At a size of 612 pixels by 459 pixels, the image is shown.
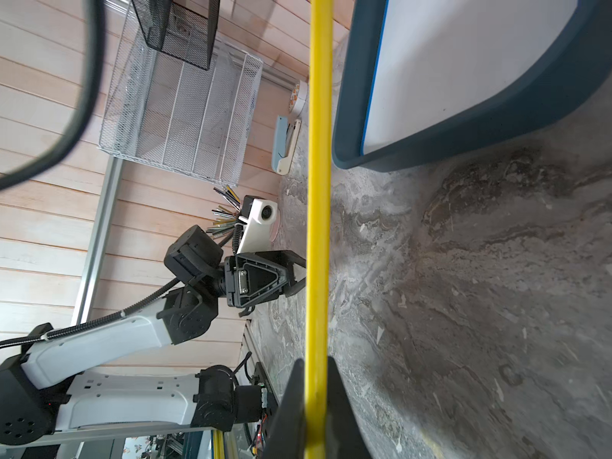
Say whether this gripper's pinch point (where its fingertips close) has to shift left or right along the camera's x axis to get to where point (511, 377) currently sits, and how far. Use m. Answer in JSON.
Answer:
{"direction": "right", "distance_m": 0.137}

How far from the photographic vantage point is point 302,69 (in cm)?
72.2

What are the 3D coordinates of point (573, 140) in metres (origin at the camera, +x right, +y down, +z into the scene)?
(0.177, -0.055, 0.161)

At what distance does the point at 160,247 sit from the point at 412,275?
712 millimetres

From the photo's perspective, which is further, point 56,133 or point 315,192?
point 56,133

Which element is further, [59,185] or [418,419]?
[59,185]

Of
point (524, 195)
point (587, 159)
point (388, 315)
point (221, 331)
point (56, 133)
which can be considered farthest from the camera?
point (221, 331)

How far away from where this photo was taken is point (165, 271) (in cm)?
75.9

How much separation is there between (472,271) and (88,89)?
2.903 ft

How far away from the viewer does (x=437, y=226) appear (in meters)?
0.248

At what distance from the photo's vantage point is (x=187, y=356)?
0.810m

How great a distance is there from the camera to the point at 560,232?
15.9cm

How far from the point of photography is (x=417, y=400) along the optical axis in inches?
9.24

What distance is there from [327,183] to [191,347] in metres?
0.897

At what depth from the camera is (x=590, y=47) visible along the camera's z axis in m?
0.124

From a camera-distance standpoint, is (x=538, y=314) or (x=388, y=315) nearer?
(x=538, y=314)

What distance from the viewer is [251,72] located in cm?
69.5

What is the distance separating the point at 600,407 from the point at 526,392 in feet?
0.113

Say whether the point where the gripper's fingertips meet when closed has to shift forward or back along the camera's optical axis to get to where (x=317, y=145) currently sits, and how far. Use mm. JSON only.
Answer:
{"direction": "back", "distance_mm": 31}

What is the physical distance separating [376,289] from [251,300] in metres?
0.156

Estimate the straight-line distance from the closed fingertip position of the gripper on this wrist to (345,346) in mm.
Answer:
279

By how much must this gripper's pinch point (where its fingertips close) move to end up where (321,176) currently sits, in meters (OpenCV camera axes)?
(0.000, -0.062, -0.031)

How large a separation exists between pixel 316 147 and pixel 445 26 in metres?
0.290

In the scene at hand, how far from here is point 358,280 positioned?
35.0 centimetres

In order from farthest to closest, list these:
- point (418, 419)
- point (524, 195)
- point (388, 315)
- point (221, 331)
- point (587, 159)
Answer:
1. point (221, 331)
2. point (388, 315)
3. point (418, 419)
4. point (524, 195)
5. point (587, 159)

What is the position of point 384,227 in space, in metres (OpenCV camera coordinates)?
(0.100, -0.002, 0.321)

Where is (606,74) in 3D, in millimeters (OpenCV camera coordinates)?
(181, -87, 146)
